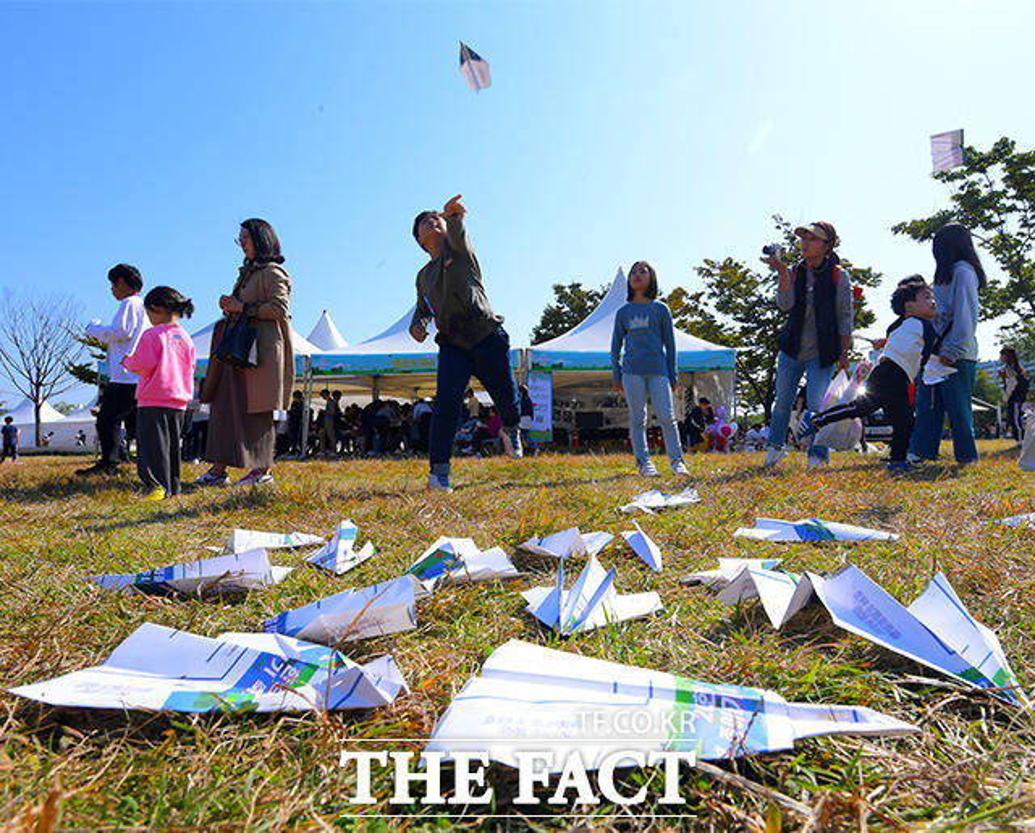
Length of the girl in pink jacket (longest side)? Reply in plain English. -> About 1.22 m.
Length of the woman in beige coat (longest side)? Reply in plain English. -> About 1.58 m.
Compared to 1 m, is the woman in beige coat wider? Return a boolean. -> false
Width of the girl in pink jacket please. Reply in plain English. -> About 0.32 m.
